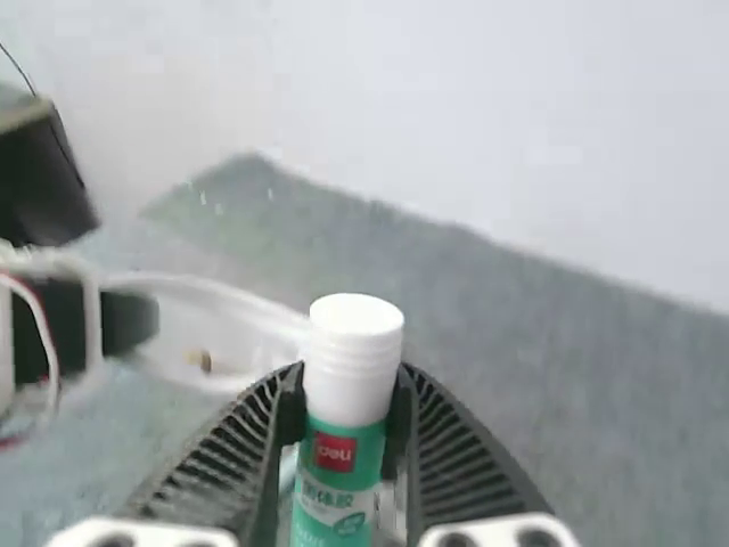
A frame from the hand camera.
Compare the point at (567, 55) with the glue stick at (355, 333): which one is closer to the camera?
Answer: glue stick at (355, 333)
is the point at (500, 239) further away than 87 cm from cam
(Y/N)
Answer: N
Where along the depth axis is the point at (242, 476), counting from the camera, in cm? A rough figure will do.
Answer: 9
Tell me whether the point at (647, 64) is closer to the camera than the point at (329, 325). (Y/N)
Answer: N
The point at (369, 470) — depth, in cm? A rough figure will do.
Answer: 12
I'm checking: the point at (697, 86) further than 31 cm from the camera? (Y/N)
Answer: Y
